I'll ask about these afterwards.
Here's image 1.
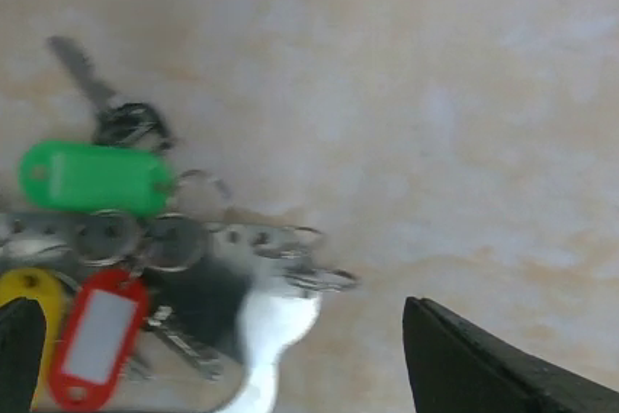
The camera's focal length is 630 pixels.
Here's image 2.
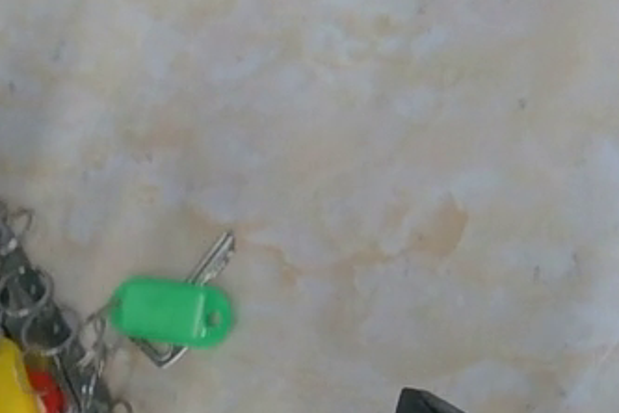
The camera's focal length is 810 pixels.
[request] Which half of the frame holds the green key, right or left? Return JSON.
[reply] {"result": "left"}
